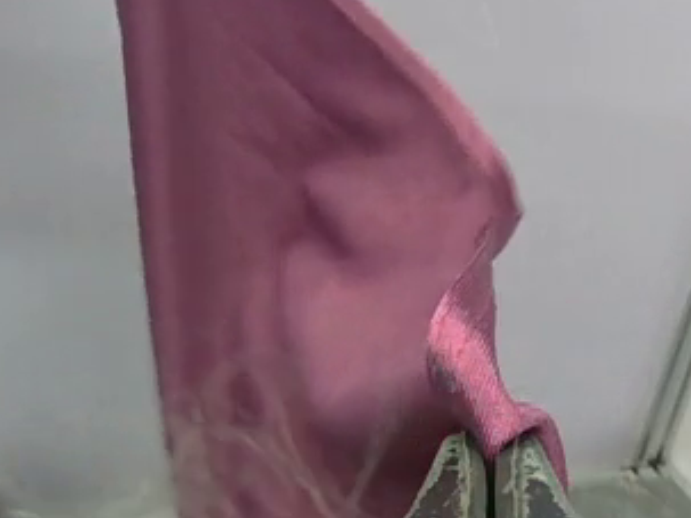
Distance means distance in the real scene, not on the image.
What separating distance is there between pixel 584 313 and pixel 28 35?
1.950 feet

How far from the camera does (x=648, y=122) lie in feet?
3.142

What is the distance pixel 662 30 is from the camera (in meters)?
0.917

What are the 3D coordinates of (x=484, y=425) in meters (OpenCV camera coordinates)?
(0.020, 0.024, 0.139)

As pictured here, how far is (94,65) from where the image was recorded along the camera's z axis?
791 millimetres

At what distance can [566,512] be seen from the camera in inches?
4.13

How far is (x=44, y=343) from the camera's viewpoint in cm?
87.9

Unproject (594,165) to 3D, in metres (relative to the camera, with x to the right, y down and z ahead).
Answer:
(0.248, -0.093, 0.964)

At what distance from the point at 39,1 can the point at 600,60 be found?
0.476 metres

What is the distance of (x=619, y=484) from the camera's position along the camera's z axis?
1058mm

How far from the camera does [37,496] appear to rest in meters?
0.941

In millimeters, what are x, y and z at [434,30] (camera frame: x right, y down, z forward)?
(79, -193, 856)

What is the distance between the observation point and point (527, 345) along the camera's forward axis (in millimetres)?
1036

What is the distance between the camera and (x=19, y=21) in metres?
0.764
